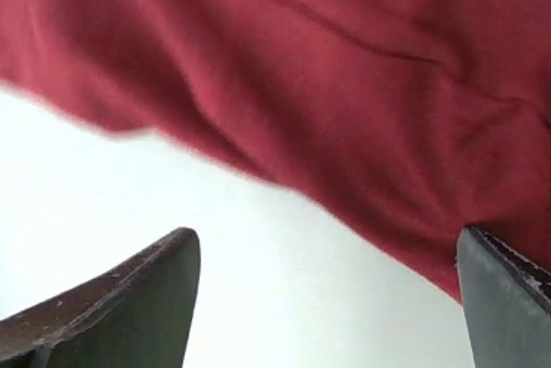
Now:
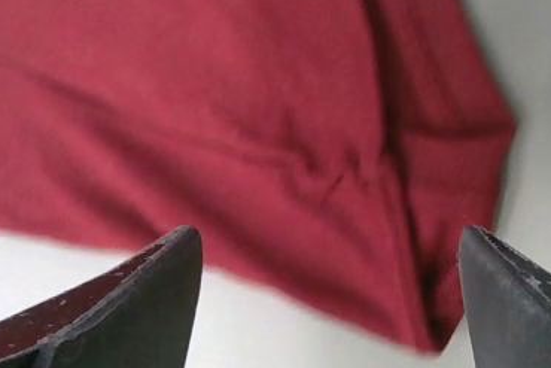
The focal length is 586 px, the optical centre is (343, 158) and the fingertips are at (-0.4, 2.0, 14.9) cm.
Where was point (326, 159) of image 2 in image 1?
[499, 75]
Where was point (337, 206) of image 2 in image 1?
[494, 143]
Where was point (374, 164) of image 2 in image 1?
out of view
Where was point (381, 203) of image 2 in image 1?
out of view
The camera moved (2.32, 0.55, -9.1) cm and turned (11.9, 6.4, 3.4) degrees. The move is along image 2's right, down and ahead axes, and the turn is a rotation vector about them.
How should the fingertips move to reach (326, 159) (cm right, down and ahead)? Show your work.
Match in image 1: (499, 75)
Lens distortion: small
With the camera's turn undone = (499, 75) rotated by (-11.9, -6.4, -3.4) degrees = (428, 191)
Disparity in x = 428 − 326 = 102 px
Pixels from centre = 428 − 343 = 85 px
Depth = (focal length × move right − pixels from centre × move ahead) ÷ disparity = (586 × 2.32 − 85 × (-9.1)) ÷ 102 = (1359.52 − (-773.5)) ÷ 102 = 2133.02 ÷ 102 = 20.9 cm
Right of the camera = (x − centre x) × depth ÷ focal length = (326 − 343) × 20.9 ÷ 586 = -0.6 cm
Down from the camera = (y − centre y) × depth ÷ focal length = (159 − 158) × 20.9 ÷ 586 = 0.0 cm
Offset = (right, down, depth) − fingertips = (-0.6, 0.0, 20.9) − (-0.4, 2.0, 14.9) = (-0.2, -2.0, 6.0) cm
Between the fingers? no
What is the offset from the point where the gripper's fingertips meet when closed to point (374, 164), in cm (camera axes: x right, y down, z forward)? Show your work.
Match in image 1: out of view, so can't triangulate
Depth ≈ 20.2 cm
Right of the camera = (x − centre x) × depth ÷ focal length = (374 − 343) × 20.2 ÷ 586 = 1.1 cm
Down from the camera = (y − centre y) × depth ÷ focal length = (164 − 158) × 20.2 ÷ 586 = 0.2 cm
Offset = (right, down, depth) − fingertips = (1.1, 0.2, 20.2) − (-0.4, 2.0, 14.9) = (1.5, -1.8, 5.3) cm
Between the fingers? no
